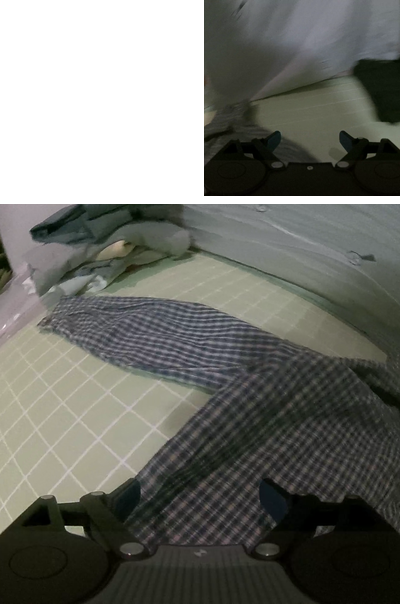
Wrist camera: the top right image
How far from pixel (379, 93) is the white sheet located at (293, 45), in centimetres? Digits only.
25.8

Could you estimate how far pixel (254, 72) is from the camera, in centimetres? Digits only.
30.7

What's the distance from my viewpoint to the white sheet located at (293, 45), in centimetres? Digits only.
27.4

Which object lies further away from the lens, pixel (234, 87) or pixel (308, 47)?
pixel (234, 87)

Please report the distance between the lens and pixel (231, 67). In centimetres, please. Digits only.
27.9

What is the distance between the camera and pixel (379, 93), in centimetres? Digits only.
24.3

how far away is pixel (264, 26) from the camera in this shot
In centimetres, please. Digits only.
22.6

Work out how far pixel (298, 120) is from the camera's viewpoint. In centimetres, please. Digits only.
28.1

